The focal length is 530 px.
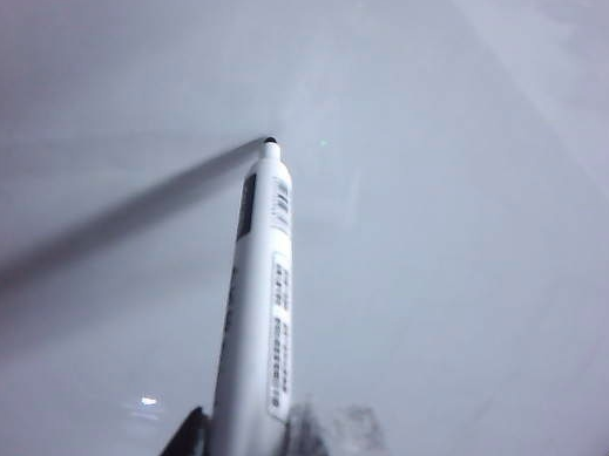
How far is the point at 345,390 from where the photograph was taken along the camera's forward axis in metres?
0.273

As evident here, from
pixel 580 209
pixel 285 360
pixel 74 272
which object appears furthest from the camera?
pixel 74 272

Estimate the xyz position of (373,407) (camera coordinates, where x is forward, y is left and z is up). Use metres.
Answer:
(0.279, -0.036, -0.093)

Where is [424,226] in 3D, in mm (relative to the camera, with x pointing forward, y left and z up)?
(209, -47, 0)

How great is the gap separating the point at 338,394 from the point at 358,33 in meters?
0.182

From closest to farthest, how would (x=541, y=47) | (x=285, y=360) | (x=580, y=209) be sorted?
(x=285, y=360) < (x=541, y=47) < (x=580, y=209)

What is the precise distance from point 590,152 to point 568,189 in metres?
0.015

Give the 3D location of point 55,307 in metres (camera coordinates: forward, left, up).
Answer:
(0.254, 0.118, -0.038)

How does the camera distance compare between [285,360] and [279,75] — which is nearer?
[285,360]

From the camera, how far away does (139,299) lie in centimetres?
24.5

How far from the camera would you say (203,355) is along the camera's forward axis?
26.6 centimetres

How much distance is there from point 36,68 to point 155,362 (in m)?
0.154

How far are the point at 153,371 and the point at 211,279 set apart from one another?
2.97 inches

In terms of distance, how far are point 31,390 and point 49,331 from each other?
5.7 cm

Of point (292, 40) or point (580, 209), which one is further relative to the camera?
point (580, 209)

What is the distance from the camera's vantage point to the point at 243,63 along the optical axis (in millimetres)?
176

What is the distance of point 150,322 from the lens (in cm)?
25.4

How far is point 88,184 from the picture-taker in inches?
8.26

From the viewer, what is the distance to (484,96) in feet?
0.578

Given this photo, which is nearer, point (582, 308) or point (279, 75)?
point (279, 75)

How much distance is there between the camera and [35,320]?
0.856ft

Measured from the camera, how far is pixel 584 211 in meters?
0.199

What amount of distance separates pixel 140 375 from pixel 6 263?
8.8 centimetres
